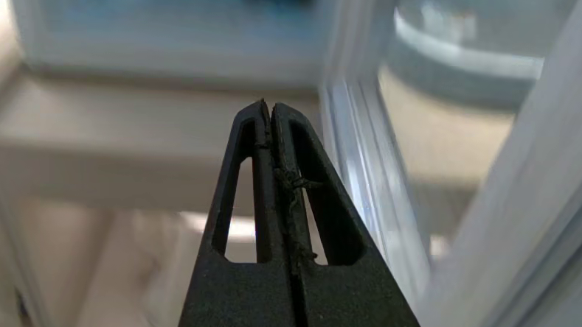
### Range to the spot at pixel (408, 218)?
34.0 centimeters

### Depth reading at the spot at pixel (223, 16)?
56.5 centimeters

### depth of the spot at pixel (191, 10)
56.9 centimeters

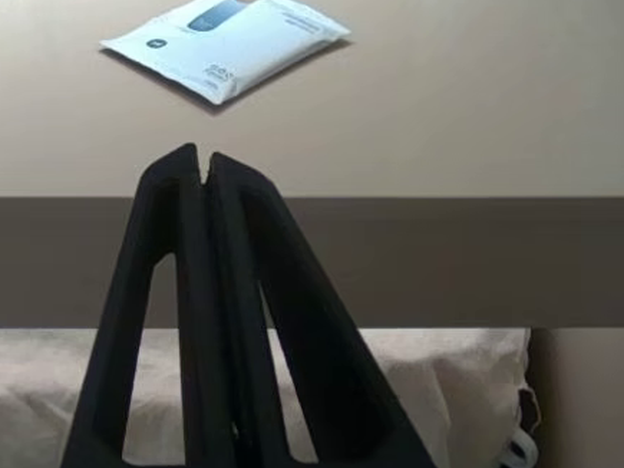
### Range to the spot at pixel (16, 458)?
73.8 centimeters

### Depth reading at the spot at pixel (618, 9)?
64.9 centimeters

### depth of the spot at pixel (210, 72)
52.9 centimeters

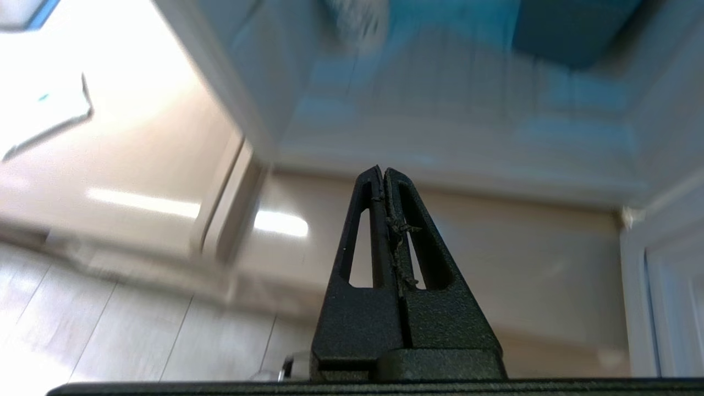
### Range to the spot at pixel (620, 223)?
31.0 centimeters

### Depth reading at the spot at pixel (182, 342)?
115.2 centimeters

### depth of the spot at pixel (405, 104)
33.7 centimeters

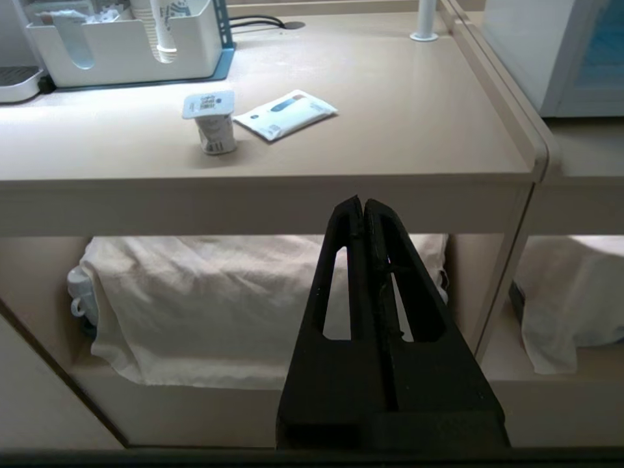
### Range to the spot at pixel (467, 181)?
48.7 centimeters

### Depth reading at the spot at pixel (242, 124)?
59.6 centimeters

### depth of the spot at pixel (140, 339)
87.9 centimeters

